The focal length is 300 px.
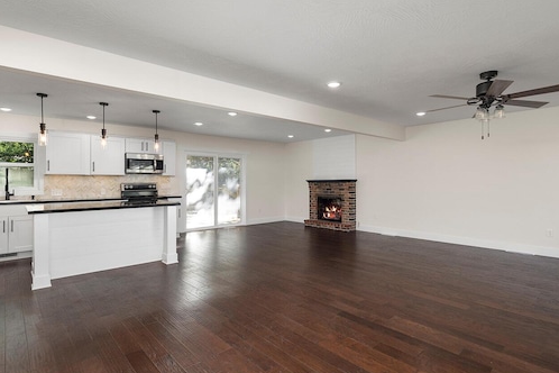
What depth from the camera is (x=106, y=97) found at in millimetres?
4407

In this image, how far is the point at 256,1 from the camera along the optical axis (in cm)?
206

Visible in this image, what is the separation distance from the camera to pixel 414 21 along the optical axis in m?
2.33

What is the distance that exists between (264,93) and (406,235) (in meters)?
4.93

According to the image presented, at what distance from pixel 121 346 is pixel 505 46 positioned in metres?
4.34

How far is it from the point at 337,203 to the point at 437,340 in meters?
5.96

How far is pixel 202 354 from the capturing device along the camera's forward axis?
7.91ft

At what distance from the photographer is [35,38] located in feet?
8.44

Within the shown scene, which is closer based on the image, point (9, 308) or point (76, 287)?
point (9, 308)

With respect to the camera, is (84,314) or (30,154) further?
(30,154)

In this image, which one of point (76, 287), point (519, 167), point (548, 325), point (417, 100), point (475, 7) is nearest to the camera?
point (475, 7)

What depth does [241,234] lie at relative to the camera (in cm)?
754

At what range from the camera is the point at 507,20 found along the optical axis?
2.31 meters

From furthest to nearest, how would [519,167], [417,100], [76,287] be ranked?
[519,167], [417,100], [76,287]

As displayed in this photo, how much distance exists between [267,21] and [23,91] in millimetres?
3943

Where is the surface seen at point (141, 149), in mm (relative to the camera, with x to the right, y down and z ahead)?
(-3126, -839, 6826)

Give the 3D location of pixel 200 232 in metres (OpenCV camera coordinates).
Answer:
(-2.06, 1.17, 7.84)

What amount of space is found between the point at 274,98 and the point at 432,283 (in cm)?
331

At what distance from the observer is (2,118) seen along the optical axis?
5.59 metres

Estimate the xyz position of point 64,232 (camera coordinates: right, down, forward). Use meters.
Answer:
(-3.01, 0.63, 4.24)

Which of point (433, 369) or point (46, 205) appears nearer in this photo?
point (433, 369)

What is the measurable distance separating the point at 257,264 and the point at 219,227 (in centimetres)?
388

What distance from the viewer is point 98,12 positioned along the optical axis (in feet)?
7.29
